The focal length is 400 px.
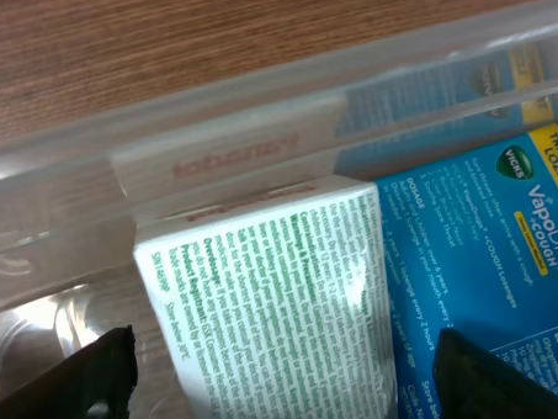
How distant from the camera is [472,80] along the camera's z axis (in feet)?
0.515

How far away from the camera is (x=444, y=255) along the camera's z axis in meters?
0.110

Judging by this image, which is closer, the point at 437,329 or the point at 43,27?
the point at 437,329

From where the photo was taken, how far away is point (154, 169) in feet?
0.487

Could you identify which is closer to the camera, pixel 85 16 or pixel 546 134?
pixel 546 134

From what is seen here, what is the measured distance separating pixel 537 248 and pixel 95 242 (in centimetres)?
14.2

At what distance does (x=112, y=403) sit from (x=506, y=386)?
7.6cm

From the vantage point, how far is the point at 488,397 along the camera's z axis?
0.229 ft

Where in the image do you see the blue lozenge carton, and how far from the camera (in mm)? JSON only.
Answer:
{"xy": [498, 268], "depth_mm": 109}

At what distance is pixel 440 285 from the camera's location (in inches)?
4.27

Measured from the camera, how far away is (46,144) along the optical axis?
14.8 cm

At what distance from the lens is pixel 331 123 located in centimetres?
15.3

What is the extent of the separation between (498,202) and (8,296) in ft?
0.535

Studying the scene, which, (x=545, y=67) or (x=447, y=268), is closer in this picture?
(x=447, y=268)

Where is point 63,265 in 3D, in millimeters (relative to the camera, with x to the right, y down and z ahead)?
(-76, 20, 143)

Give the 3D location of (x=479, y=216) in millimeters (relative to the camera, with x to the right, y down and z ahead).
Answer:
(57, 2, 112)

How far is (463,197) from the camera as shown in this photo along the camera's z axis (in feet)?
0.371

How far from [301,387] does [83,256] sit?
9.3cm
